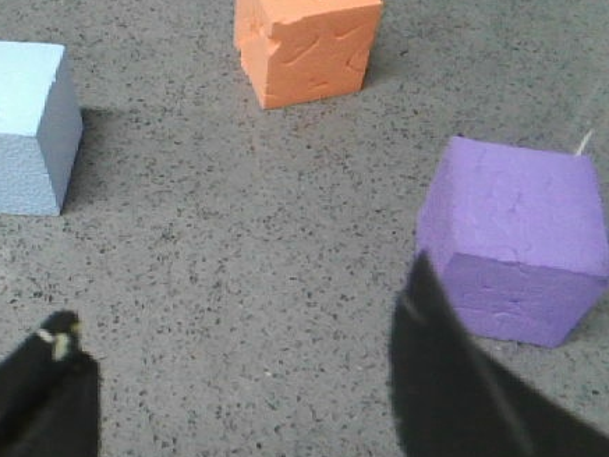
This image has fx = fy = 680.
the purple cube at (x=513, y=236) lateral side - Right
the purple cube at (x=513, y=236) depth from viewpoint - 10 inches
